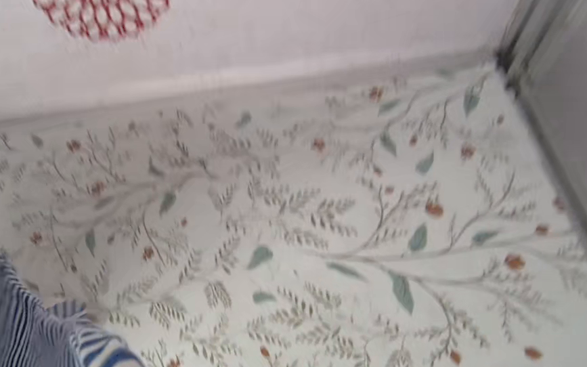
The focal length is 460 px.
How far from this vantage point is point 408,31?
1.999ft

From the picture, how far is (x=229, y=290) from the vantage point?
0.455 meters

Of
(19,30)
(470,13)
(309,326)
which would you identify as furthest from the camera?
(470,13)

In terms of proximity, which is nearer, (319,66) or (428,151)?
(428,151)

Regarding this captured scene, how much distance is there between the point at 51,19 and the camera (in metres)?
0.479

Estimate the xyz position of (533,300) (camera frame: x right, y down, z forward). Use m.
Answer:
(0.192, 0.094, 0.471)

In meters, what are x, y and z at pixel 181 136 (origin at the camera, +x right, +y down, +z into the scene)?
(-0.137, -0.055, 0.547)

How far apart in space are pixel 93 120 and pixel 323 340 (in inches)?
14.62

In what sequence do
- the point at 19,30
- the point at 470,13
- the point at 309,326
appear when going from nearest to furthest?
the point at 309,326 → the point at 19,30 → the point at 470,13

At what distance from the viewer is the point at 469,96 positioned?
58.4 cm

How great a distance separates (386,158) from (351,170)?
0.127ft

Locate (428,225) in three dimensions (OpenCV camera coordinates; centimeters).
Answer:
(12.0, 3.8, 50.2)

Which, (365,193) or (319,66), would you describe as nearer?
(365,193)

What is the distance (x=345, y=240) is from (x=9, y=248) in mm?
372

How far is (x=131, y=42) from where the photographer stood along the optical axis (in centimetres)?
53.1

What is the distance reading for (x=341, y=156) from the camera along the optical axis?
0.539 metres

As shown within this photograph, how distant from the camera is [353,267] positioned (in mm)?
476

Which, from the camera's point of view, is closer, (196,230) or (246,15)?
(196,230)

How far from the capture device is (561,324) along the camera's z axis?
1.520 feet

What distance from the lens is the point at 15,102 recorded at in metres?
0.559

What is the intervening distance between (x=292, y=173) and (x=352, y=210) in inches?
2.82

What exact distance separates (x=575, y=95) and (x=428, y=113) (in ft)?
0.465

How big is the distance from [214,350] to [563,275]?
0.307 metres
